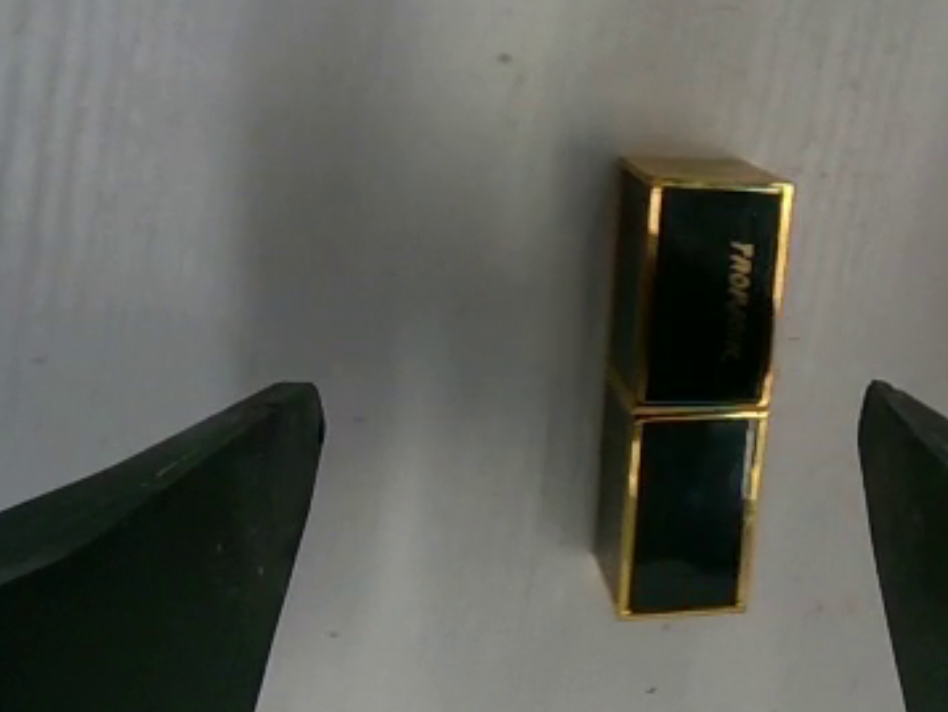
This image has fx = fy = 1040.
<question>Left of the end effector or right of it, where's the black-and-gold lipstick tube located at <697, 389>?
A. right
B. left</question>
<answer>A. right</answer>
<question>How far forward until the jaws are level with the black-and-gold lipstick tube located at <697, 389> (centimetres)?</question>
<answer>1.0 cm.</answer>
